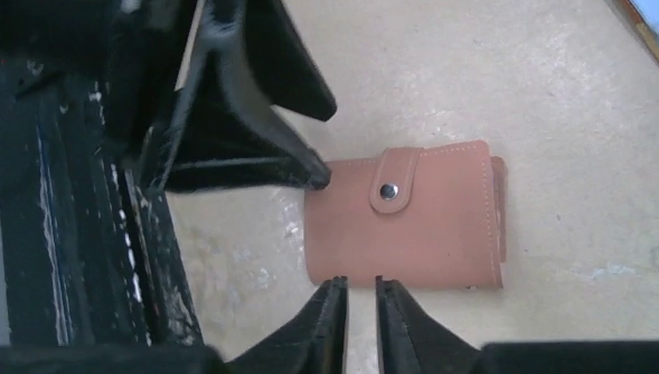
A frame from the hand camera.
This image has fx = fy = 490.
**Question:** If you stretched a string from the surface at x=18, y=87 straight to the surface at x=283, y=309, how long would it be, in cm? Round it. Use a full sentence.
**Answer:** A straight line from the surface at x=18, y=87 to the surface at x=283, y=309 would be 32 cm long.

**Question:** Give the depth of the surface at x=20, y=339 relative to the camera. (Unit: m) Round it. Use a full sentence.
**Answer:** The distance between the lens and the surface at x=20, y=339 is 0.36 m.

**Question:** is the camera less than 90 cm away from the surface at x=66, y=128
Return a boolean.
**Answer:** true

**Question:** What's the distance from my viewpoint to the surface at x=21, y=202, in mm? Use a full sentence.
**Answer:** From where the picture was taken, the surface at x=21, y=202 is about 400 mm away.

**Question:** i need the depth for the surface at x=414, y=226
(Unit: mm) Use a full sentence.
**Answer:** The surface at x=414, y=226 is at a depth of 251 mm.

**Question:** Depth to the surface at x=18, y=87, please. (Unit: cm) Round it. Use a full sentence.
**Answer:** The distance from the camera to the surface at x=18, y=87 is 44 cm.

